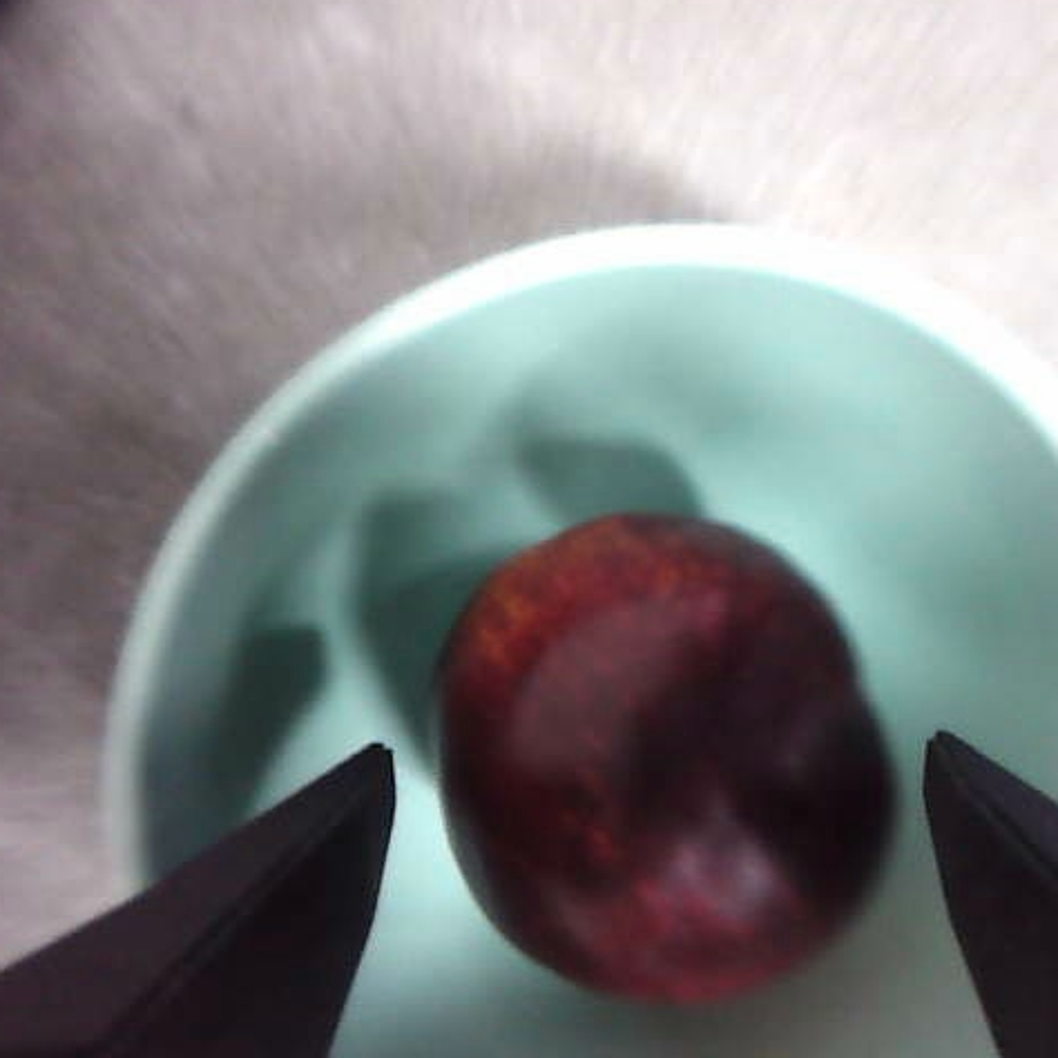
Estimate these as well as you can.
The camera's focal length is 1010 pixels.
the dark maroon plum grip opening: 5 cm
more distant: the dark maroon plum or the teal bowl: the teal bowl
